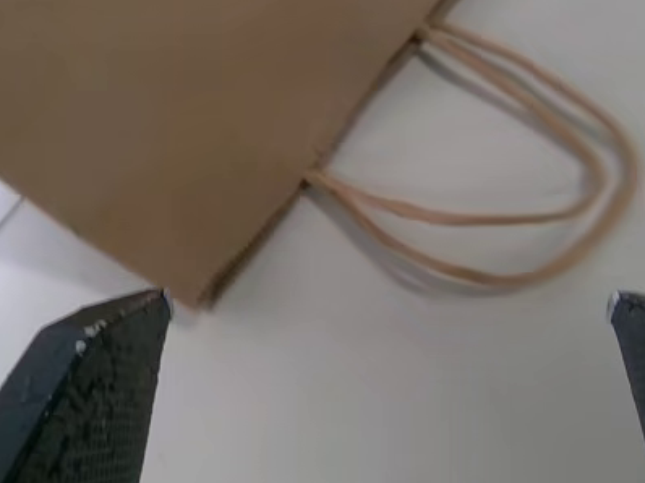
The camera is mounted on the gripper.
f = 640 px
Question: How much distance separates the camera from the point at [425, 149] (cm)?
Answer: 22.3cm

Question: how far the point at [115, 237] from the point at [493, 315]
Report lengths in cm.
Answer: 13.2cm

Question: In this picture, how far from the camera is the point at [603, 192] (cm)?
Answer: 19.3cm

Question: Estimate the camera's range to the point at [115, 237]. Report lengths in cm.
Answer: 22.7cm

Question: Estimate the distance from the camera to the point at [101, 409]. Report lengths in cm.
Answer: 7.1cm

